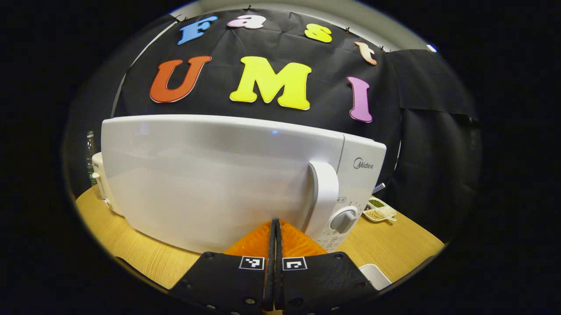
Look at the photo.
Q1. Measure how far the surface at <296, 92> and the surface at <246, 145> are from each other.
A1. about 54.8 cm

Q2. The surface at <296, 92> or the surface at <319, 144>: which one is farther away from the camera?
A2. the surface at <296, 92>

Q3. Estimate the camera's range to the surface at <246, 145>.
A3. about 10.8 cm

Q4. Not the pixel distance, the real one: how far is the surface at <233, 154> from the surface at <251, 76>?
A4. about 56.0 cm

Q5. Guess how far the surface at <340, 179> is from the lens.
A5. about 12.8 cm

Q6. How much distance separates the camera from the surface at <251, 76>?
A6. about 49.6 cm

Q7. Report the point-to-point distance between the surface at <319, 144> and the surface at <175, 179>.
A7. about 14.0 cm

